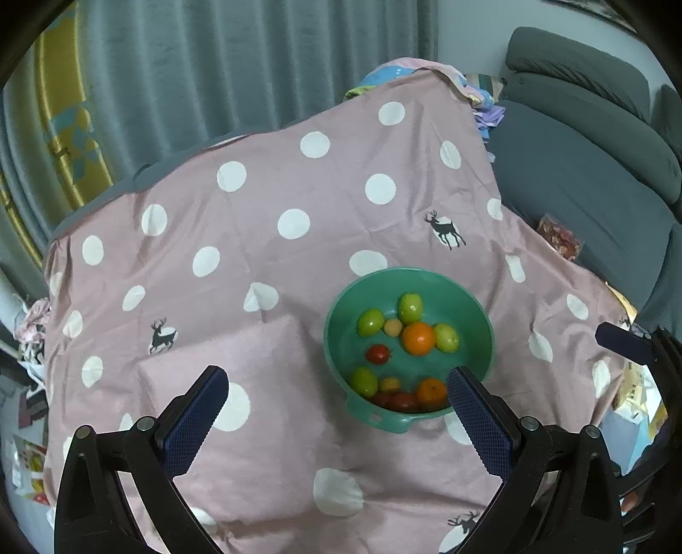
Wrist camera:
Q1. How far is point (325, 155) from me, looking through this camera?
a: 1.90 m b: 1.24 m c: 0.81 m d: 0.53 m
A1. d: 0.53 m

Q2. Estimate how far from the lens point (394, 496) is.
a: 0.43 m b: 0.21 m
A2. b: 0.21 m

Q3. Estimate how far from the lens point (445, 390) is.
a: 0.10 m b: 0.06 m c: 0.16 m d: 0.28 m
A3. d: 0.28 m

Q4. Need to know if point (398, 251) is further from the camera than point (269, 118).
a: No b: Yes
A4. a: No

